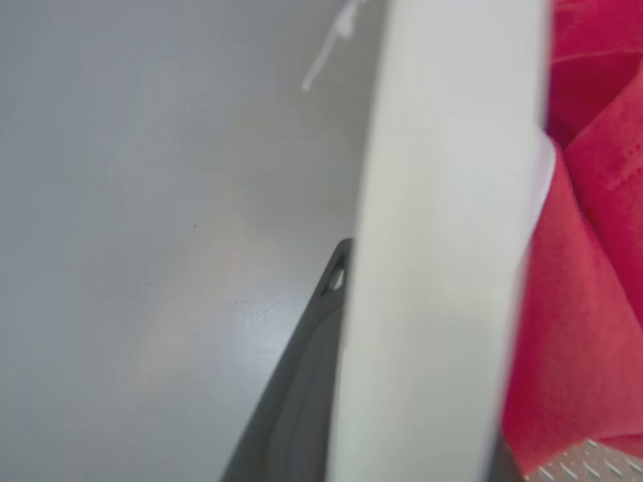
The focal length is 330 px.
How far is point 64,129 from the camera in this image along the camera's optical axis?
0.163m

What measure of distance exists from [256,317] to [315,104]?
4.65 inches

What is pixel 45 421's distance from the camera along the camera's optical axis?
0.198 m

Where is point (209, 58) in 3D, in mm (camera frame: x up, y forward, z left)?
(83, 152, 51)

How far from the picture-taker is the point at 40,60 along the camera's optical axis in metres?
0.157

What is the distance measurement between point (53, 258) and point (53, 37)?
106 millimetres

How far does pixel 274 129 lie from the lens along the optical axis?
16.1cm

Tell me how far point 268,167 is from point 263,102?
3.1 cm

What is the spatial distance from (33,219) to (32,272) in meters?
0.028

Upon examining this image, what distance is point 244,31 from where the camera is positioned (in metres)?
0.149

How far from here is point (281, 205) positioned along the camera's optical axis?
0.174 metres

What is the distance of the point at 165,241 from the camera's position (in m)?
0.180

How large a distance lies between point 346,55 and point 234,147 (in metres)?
0.070

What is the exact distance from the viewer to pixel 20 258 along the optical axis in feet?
0.585

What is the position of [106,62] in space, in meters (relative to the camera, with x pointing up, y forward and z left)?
(0.082, 0.155, 0.098)

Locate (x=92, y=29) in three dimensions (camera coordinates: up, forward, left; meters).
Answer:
(0.097, 0.155, 0.105)

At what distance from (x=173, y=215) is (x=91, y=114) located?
0.058 metres

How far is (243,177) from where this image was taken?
6.65 inches
